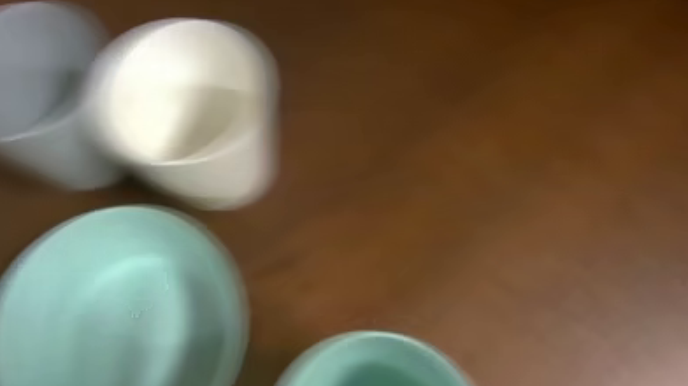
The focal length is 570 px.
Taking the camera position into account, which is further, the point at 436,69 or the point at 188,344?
the point at 436,69

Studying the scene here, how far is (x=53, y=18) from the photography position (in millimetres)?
277

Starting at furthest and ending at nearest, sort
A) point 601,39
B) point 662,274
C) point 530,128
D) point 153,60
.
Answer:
1. point 601,39
2. point 530,128
3. point 662,274
4. point 153,60

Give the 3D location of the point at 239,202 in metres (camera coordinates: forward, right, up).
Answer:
(0.323, -0.060, -0.006)

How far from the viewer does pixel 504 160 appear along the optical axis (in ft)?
1.081

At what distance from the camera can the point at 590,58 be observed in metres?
0.354

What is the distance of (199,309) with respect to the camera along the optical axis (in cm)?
29.9

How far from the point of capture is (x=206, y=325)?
29.6 centimetres

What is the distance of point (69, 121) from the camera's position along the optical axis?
0.258 m

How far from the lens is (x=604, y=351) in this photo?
0.940 feet

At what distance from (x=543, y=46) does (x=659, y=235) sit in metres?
0.131

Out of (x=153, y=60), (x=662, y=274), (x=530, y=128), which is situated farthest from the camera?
(x=530, y=128)

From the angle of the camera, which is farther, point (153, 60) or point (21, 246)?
point (21, 246)

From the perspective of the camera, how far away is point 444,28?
366 millimetres

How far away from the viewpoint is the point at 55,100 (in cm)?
32.9

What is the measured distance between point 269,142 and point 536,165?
6.02 inches

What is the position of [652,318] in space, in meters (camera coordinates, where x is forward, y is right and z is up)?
(0.293, 0.156, -0.064)

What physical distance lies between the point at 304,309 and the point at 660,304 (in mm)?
183

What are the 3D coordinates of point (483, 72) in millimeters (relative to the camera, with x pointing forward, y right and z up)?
(353, 83, 72)

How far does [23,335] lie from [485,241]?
0.244 m

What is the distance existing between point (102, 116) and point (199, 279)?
0.324ft

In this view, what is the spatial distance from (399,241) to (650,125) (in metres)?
0.160
